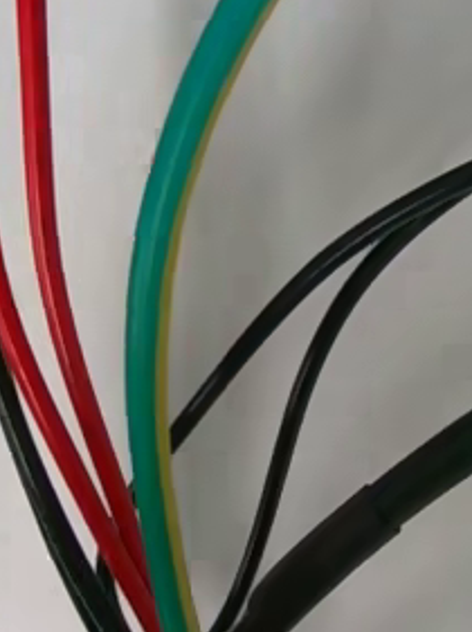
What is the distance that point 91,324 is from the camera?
0.122 meters

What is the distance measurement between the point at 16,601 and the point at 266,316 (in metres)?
0.059

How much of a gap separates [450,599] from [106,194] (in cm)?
7.1

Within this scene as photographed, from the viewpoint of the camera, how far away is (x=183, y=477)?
12.2 cm

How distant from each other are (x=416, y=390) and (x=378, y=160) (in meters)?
0.029

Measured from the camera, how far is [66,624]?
0.129 m

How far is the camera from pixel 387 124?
11.0 centimetres

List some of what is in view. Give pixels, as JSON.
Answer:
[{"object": "harness", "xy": [149, 408]}]

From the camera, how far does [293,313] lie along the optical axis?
116mm

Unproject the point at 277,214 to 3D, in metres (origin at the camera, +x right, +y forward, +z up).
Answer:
(0.005, 0.114, 0.012)

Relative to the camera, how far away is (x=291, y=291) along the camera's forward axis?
0.115m

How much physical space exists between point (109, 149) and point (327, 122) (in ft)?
0.093

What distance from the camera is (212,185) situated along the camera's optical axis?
0.381 feet

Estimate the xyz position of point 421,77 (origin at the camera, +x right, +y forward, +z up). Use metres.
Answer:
(0.022, 0.108, 0.028)

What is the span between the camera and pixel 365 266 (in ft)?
0.367
